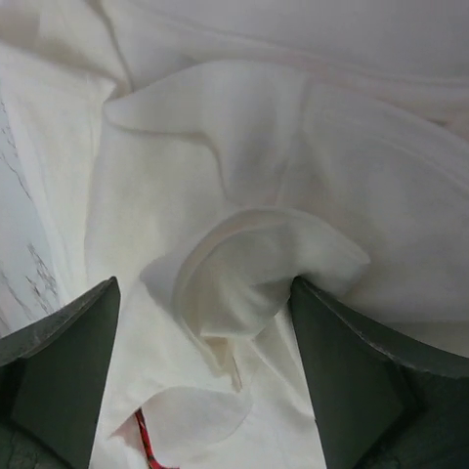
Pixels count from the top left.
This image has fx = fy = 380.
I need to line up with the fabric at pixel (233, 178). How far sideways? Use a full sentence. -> The lateral move that lines the hand up with the fabric at pixel (233, 178) is 0.4 inches right.
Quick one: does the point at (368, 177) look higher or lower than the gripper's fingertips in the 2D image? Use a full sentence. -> In the 2D image, the point at (368, 177) appears higher than the gripper's fingertips.
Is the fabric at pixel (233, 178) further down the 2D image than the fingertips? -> No.
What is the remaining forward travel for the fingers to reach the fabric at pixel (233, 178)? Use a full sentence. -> The axial distance from the jaws to the fabric at pixel (233, 178) is 1.1 inches.
